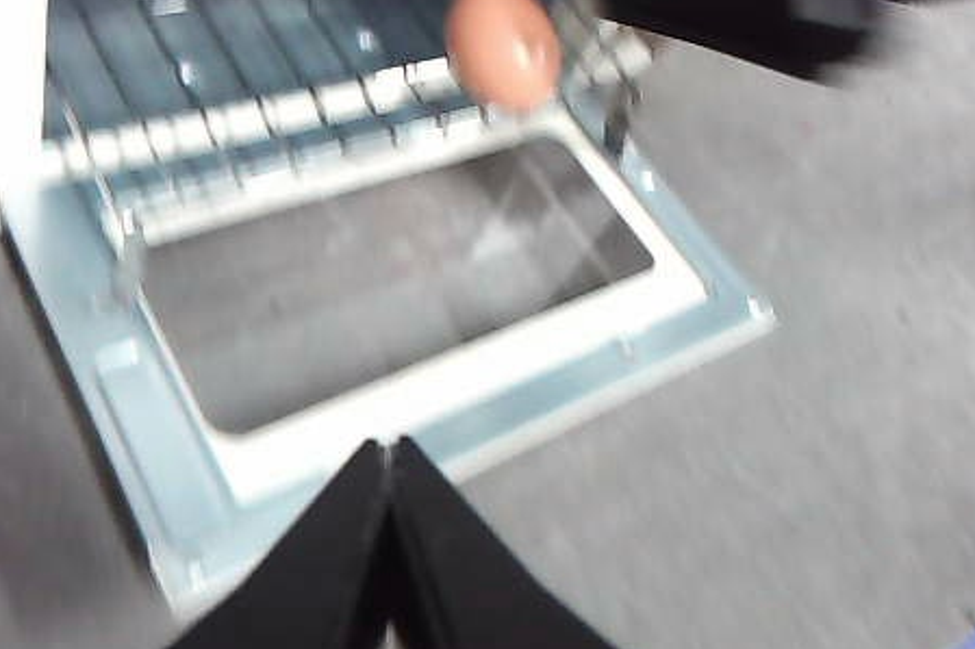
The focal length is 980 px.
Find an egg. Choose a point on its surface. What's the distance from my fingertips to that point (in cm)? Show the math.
Where the fingertips would meet: pixel (397, 463), depth: about 12.3 cm
Egg: pixel (502, 44), depth: about 41.2 cm
Forward = object depth - fingertip depth = 41.2 - 12.3 = 28.9 cm
Right of the fingertips: about 4.6 cm
Down from the fingertips: about -10.6 cm
Straight-line distance = sqrt(forward^2 + right^2 + down^2) = sqrt(28.9^2 + 4.6^2 + (-10.6)^2) = 31.1 cm
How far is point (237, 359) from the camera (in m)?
0.398
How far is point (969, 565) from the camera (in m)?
0.449
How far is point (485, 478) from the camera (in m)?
0.400
